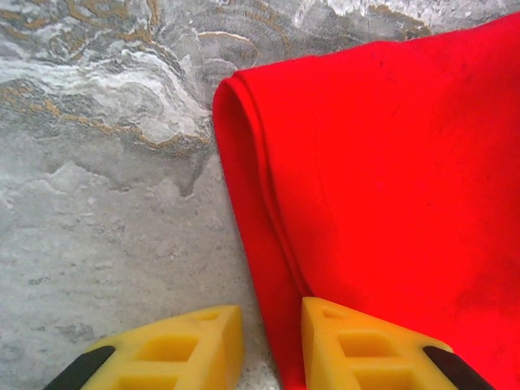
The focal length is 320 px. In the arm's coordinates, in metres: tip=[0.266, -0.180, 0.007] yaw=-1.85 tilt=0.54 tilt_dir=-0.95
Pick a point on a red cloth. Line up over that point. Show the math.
Red cloth: at (370, 156)
Going straight down, the gripper lands at: (268, 315)
Offset right in the picture ~ 0.029 m
Offset up in the picture ~ 0.046 m
Picture right, in the arm's axes = (cos(yaw), sin(yaw)) = (cos(-1.85), sin(-1.85)) = (-0.276, -0.961)
Picture up, in the arm's axes = (-sin(yaw), cos(yaw)) = (0.961, -0.276)
Move = offset right * picture right + offset up * picture up = 0.029 * (-0.276, -0.961) + 0.046 * (0.961, -0.276) = (0.036, -0.041) m
Goal = tip + move = (0.266, -0.180) + (0.036, -0.041) = (0.302, -0.221) m
Length of the move = sqrt(0.036**2 + (-0.041)**2) = 0.055 m
Lined up before the move (within 0.02 m)? 0.055 >= 0.02, so no
